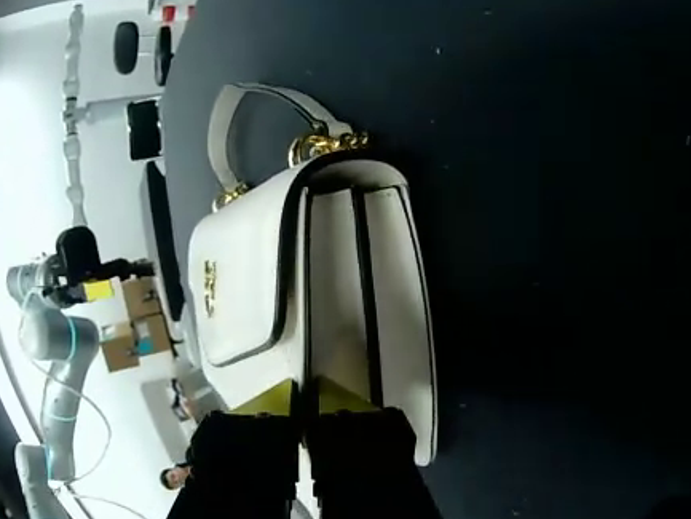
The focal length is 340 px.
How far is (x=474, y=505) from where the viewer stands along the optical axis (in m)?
0.116

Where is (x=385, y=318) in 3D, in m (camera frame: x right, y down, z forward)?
(0.015, 0.022, 0.123)

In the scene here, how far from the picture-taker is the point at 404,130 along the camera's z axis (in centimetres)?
12.0

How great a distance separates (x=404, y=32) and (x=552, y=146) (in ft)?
0.230

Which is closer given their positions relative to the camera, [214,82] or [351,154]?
[351,154]

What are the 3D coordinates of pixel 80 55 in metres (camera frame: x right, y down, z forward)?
(-2.325, -1.873, 1.920)

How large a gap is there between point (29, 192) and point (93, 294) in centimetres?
279.8

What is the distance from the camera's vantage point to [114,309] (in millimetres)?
2255

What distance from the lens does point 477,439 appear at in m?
0.115

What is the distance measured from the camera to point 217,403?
311.7 cm

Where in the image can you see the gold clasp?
(208,285)

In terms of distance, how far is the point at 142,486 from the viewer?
2493 mm

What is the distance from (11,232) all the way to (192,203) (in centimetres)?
284.8

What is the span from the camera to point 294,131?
0.184 meters

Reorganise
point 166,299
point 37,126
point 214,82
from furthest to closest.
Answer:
point 37,126 > point 166,299 > point 214,82

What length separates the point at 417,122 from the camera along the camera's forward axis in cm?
11.5

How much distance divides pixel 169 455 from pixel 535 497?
370.9 centimetres

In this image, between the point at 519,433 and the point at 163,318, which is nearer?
the point at 519,433
